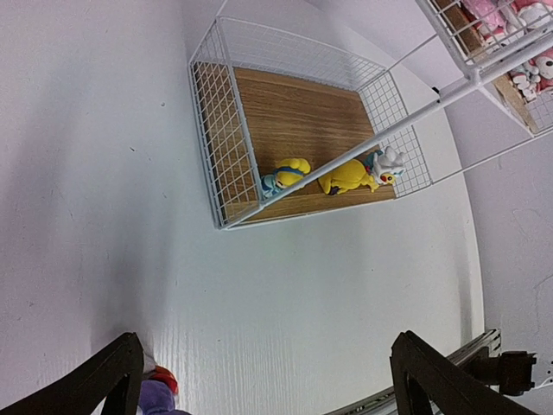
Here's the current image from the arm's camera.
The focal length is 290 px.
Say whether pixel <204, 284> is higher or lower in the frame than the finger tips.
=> higher
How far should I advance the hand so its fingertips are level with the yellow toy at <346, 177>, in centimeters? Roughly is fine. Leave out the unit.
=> 23
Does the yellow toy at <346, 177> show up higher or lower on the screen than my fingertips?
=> higher
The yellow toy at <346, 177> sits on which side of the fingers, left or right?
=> right
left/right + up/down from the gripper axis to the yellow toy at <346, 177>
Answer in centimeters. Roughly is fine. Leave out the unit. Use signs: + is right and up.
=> (8, -2)
